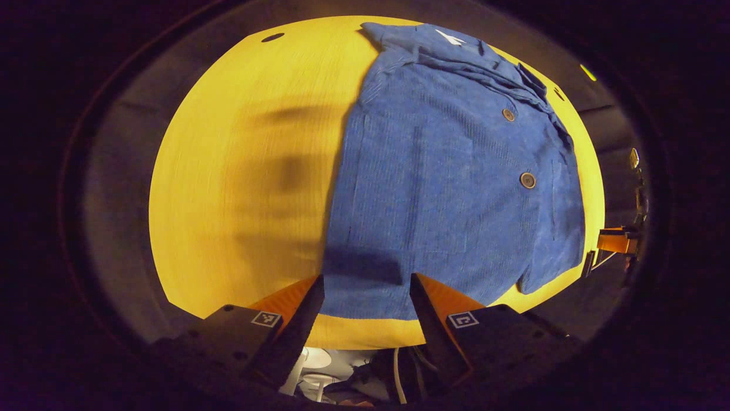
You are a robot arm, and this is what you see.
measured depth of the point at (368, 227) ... 156 mm.
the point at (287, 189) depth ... 160 mm.
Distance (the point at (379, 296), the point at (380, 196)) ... 104 mm.
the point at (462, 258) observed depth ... 155 mm.
